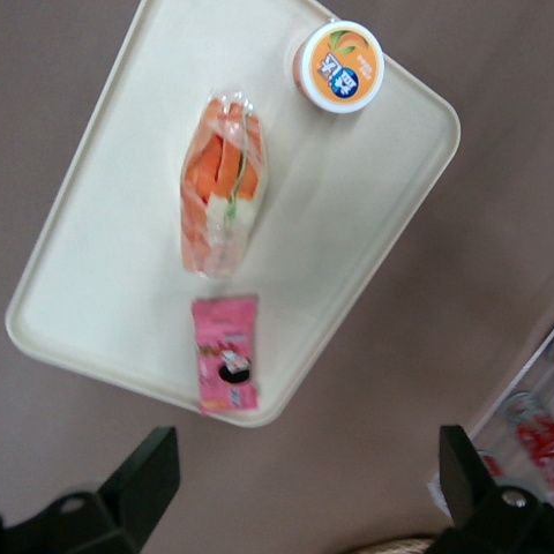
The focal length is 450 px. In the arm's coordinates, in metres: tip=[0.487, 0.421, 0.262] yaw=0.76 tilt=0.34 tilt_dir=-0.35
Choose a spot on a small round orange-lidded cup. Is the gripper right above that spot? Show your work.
Small round orange-lidded cup: at (339, 60)
Going straight down, the gripper lands at: (283, 214)
Offset right in the picture ≈ 0.041 m
Offset up in the picture ≈ 0.122 m
Picture right, in the arm's axes = (cos(yaw), sin(yaw)) = (cos(0.76), sin(0.76)) = (0.725, 0.689)
Picture up, in the arm's axes = (-sin(yaw), cos(yaw)) = (-0.689, 0.725)
Move = offset right × picture right + offset up × picture up = 0.041 × (0.725, 0.689) + 0.122 × (-0.689, 0.725) = (-0.054, 0.117) m
Target = tip + move = (0.487, 0.421) + (-0.054, 0.117) = (0.433, 0.538) m
Distance to move = √((-0.054)² + 0.117²) = 0.129 m
Lined up (within 0.02 m)? 0.129 ≥ 0.02, so no
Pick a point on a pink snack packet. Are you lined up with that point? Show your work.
Pink snack packet: at (224, 320)
Going straight down, the gripper lands at: (283, 214)
Offset right in the picture ≈ -0.060 m
Offset up in the picture ≈ -0.086 m
Picture right, in the arm's axes = (cos(yaw), sin(yaw)) = (cos(0.76), sin(0.76)) = (0.725, 0.689)
Picture up, in the arm's axes = (-sin(yaw), cos(yaw)) = (-0.689, 0.725)
Move = offset right × picture right + offset up × picture up = -0.060 × (0.725, 0.689) + (-0.086) × (-0.689, 0.725) = (0.016, -0.104) m
Target = tip + move = (0.487, 0.421) + (0.016, -0.104) = (0.503, 0.317) m
Distance to move = √(0.016² + (-0.104)²) = 0.105 m
Lined up (within 0.02 m)? 0.105 ≥ 0.02, so no
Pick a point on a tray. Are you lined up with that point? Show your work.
Tray: at (98, 308)
Going straight down, the gripper lands at: (283, 214)
Offset right in the picture ≈ -0.173 m
Offset up in the picture ≈ -0.074 m
Picture right, in the arm's axes = (cos(yaw), sin(yaw)) = (cos(0.76), sin(0.76)) = (0.725, 0.689)
Picture up, in the arm's axes = (-sin(yaw), cos(yaw)) = (-0.689, 0.725)
Move = offset right × picture right + offset up × picture up = -0.173 × (0.725, 0.689) + (-0.074) × (-0.689, 0.725) = (-0.074, -0.173) m
Target = tip + move = (0.487, 0.421) + (-0.074, -0.173) = (0.413, 0.248) m
Distance to move = √((-0.074)² + (-0.173)²) = 0.188 m
Lined up (within 0.02 m)? 0.188 ≥ 0.02, so no
